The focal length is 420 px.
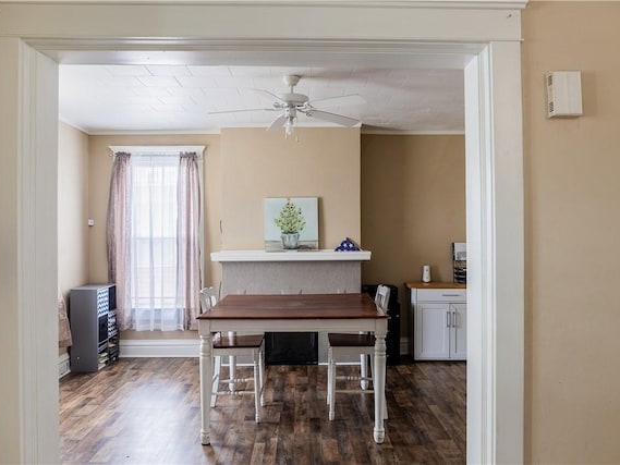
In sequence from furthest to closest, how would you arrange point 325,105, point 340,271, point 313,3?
point 340,271, point 325,105, point 313,3

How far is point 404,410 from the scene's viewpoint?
329 cm

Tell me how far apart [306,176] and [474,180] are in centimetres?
333

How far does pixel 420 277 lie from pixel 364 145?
1.67 m

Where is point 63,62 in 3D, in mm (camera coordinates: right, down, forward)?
(-817, -565, 1435)

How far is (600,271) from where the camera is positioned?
4.26 feet

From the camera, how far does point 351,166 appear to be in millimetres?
4585

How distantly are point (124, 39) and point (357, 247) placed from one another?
346 cm

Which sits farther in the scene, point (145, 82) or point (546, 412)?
point (145, 82)

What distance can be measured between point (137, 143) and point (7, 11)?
12.2 feet

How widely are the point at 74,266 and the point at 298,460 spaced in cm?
329

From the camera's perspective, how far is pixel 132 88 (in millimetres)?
3373

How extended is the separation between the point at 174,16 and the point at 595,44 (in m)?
1.31

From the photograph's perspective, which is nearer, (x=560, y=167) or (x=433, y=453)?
(x=560, y=167)

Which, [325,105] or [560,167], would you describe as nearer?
[560,167]

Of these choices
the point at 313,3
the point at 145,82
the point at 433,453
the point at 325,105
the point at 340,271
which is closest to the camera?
the point at 313,3

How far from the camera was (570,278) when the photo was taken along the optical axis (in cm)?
130

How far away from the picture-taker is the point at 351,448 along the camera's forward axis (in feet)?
8.86

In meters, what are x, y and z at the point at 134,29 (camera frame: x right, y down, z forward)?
(-0.53, -0.61, 1.29)

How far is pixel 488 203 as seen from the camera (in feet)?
4.25

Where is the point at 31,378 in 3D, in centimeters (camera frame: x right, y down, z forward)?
(-85, 44, 131)

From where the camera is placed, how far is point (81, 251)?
470 centimetres

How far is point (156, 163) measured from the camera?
15.7ft
